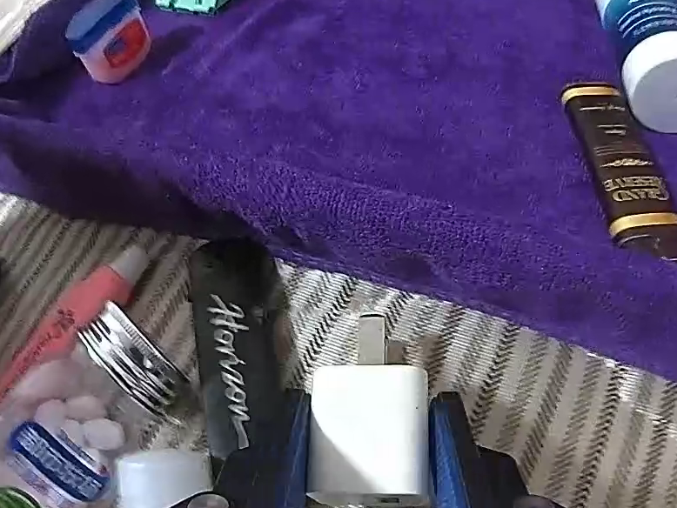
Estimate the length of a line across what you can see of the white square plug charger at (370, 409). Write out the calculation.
Physical size ≈ 2.4 cm
Edge pixels: (311, 408), (428, 411)
Size in the image = √((428 − 311)² + (411 − 408)²) = 117 px
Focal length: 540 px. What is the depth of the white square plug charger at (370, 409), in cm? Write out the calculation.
Depth = focal length × physical size ÷ size in the image = 540 × 2.4 ÷ 117 = 11.1 cm
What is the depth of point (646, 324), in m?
0.11
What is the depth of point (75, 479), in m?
0.11
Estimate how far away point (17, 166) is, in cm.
17.0
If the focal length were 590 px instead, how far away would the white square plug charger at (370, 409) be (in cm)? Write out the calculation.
Depth = focal length × physical size ÷ size in the image = 590 × 2.4 ÷ 117 = 12.1 cm
